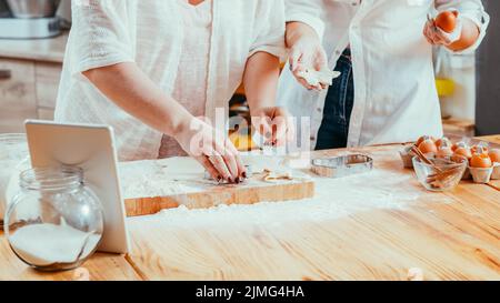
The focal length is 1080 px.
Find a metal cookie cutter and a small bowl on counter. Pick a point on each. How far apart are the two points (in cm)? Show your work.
Metal cookie cutter: pixel (342, 165), depth ≈ 223.7 cm
Small bowl on counter: pixel (439, 173), depth ≈ 213.0 cm
Difference across the image ≈ 18.3 cm
Depth difference = 223.7 - 213.0 = 10.7 cm
Distance = sqrt(difference across the image^2 + depth difference^2) = sqrt(18.3^2 + 10.7^2) = 21.2 cm
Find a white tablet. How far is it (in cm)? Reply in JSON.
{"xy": [92, 164], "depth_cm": 180.1}
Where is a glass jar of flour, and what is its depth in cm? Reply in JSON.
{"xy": [53, 219], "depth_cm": 172.8}
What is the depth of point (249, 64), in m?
2.46
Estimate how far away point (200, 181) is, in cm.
209.9
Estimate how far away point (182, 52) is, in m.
2.37
